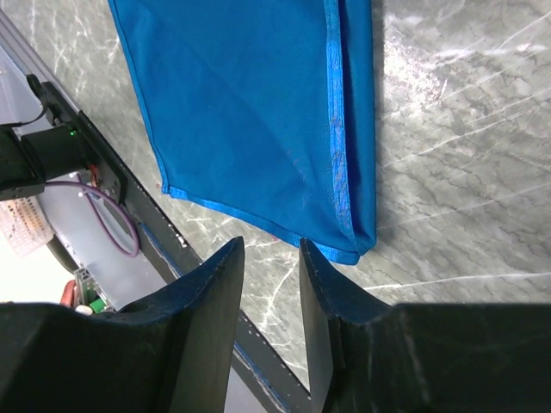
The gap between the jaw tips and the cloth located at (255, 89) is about 4.7 in.
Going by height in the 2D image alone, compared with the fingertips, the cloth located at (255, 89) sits higher.
